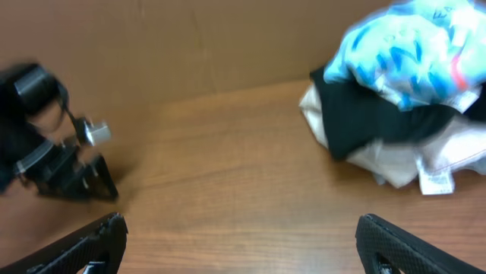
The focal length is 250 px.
What's the fingertip-to-target distance if the target is the black garment at x=363, y=119? Roughly is fine.
290 mm
Tell me how much farther the gripper must advance to line up with the small white tag at x=437, y=183. Roughly is fine.
202 mm
For alignment with the small white tag at x=437, y=183, is a left correction of the hand required?
nope
